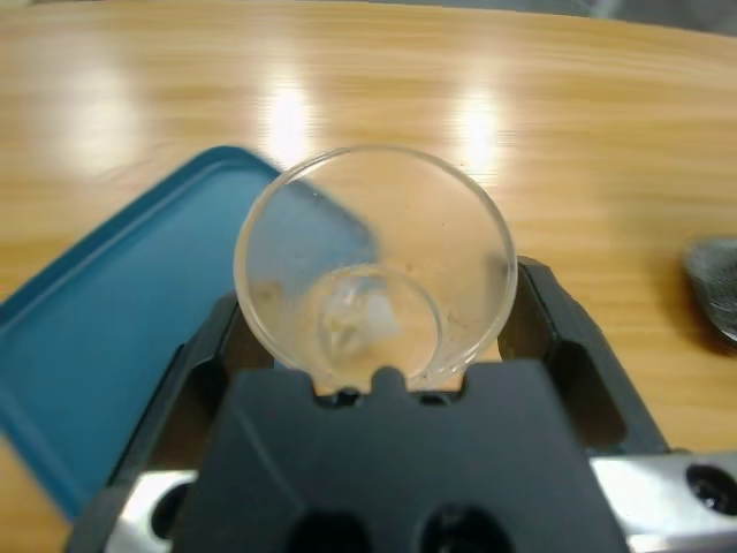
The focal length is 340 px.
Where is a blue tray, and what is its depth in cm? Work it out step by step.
Pixel: (105, 347)
Opposite edges: (17, 447), (213, 150)
Size in pixels = √((213 − 17)² + (447 − 150)²) = 356 px
True size ≈ 23.0 cm
Depth = focal length × true size / size in pixels = 340 × 23.0 / 356 = 22.0 cm
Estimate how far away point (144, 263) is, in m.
0.24
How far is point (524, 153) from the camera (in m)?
0.30
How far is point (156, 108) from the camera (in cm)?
29.8
